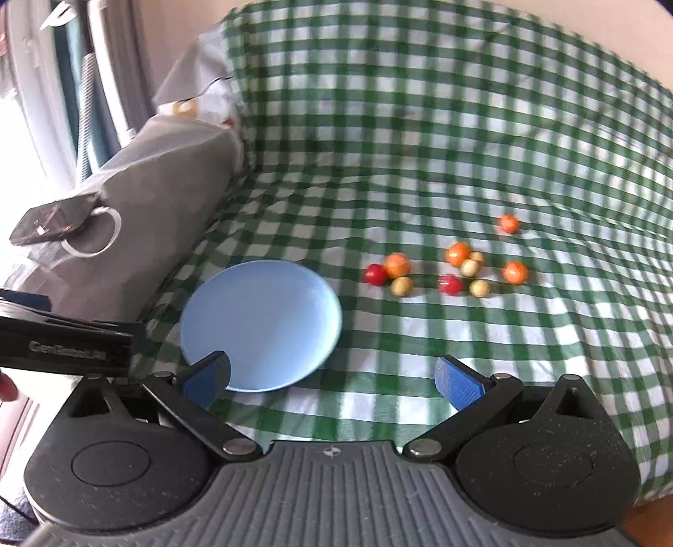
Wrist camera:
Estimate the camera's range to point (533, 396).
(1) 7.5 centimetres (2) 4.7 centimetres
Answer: 1
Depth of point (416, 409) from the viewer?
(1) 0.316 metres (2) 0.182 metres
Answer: 1
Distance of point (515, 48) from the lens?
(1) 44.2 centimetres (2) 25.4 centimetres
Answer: 1
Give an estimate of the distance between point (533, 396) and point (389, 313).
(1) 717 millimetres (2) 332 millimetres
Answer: 2
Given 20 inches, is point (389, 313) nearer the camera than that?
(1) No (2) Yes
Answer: 2
